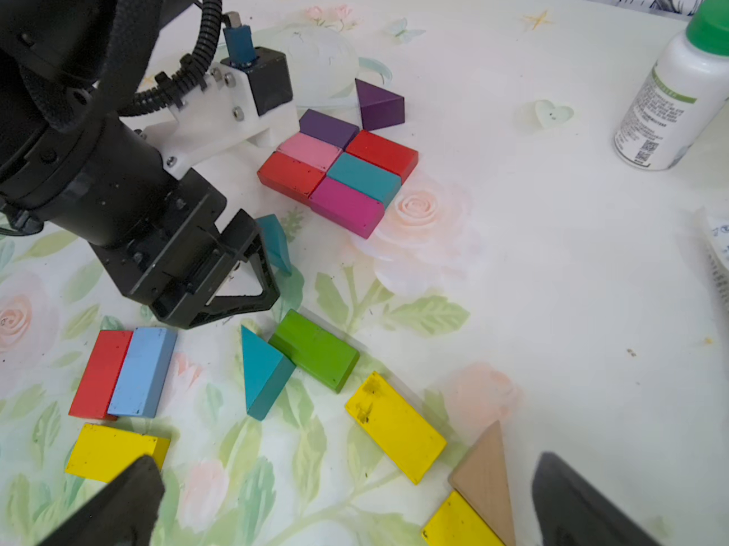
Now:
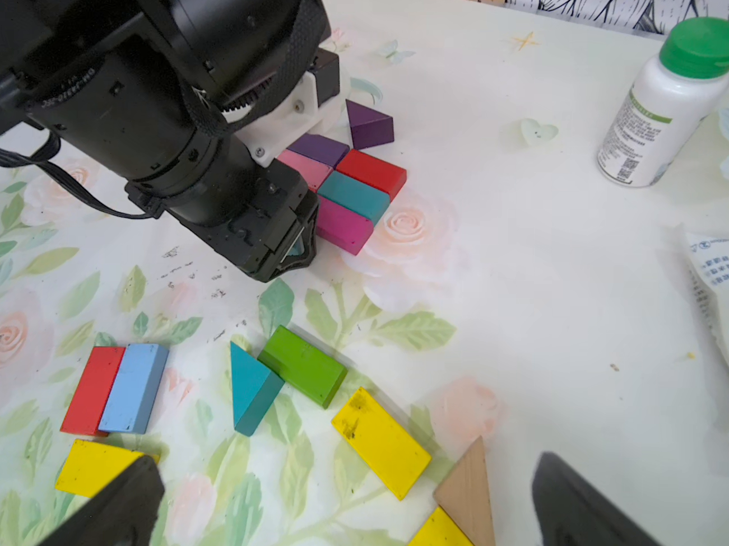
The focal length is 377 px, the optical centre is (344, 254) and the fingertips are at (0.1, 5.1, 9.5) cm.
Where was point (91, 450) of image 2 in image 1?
[100, 434]
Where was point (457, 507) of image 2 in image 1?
[473, 490]
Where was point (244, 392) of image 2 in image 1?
[256, 376]
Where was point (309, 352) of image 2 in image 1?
[320, 336]
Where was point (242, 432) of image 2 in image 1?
[254, 416]
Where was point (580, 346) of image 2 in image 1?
[596, 331]
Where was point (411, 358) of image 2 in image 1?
[424, 342]
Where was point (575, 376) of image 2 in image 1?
[591, 361]
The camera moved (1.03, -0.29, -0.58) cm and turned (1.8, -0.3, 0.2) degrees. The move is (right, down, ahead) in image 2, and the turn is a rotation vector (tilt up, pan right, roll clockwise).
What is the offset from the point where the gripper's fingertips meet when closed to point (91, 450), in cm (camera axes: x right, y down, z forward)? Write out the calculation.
In image 1: (100, 434)
Lens distortion: small
With the camera's turn undone = (100, 434) rotated by (-1.8, 0.3, -0.2) degrees = (100, 449)
Disparity in x = 100 - 91 = 9 px, too small to triangulate
Depth by eye ≈ 25.8 cm
Right of the camera ≈ -17.4 cm
Down from the camera ≈ 12.5 cm
From the fingertips = (right, down, depth) - fingertips = (-17.4, 12.5, 25.8) - (0.1, 5.1, 9.5) = (-17.5, 7.4, 16.3) cm
Between the fingers? no
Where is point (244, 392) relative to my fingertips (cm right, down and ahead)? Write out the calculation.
In image 1: (256, 376)
Lens distortion: small
With the camera's turn undone = (256, 376) rotated by (-1.8, 0.3, -0.2) degrees = (258, 389)
Disparity in x = 258 - 244 = 14 px
Pixels from centre = 258 - 344 = -86 px
Depth = (focal length * move right - pixels from centre * move ahead) / disparity = (377 * 1.03 - (-86) * (-0.58)) / 14 = (388.31 - 49.88) / 14 = 338.43 / 14 = 24.2 cm
Right of the camera ≈ -6.4 cm
Down from the camera ≈ 8.2 cm
From the fingertips = (right, down, depth) - fingertips = (-6.4, 8.2, 24.2) - (0.1, 5.1, 9.5) = (-6.5, 3.1, 14.7) cm
Between the fingers? no
